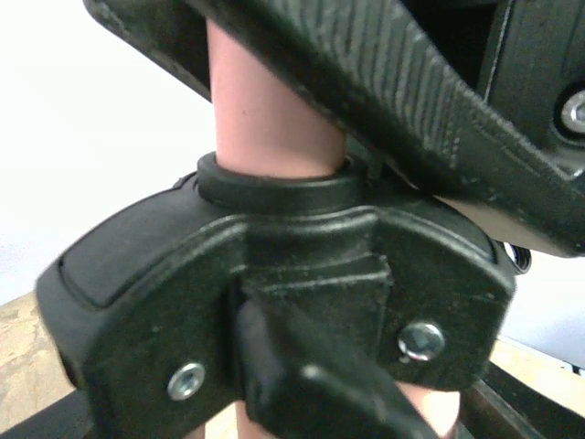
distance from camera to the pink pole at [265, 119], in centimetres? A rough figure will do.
Around 5 centimetres.
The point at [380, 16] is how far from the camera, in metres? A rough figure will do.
The point at [380, 16] sits about 0.03 metres away.
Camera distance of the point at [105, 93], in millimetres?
It's about 481 millimetres away.
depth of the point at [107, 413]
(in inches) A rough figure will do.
2 inches.
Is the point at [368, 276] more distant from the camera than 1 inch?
yep
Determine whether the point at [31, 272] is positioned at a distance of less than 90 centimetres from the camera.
yep
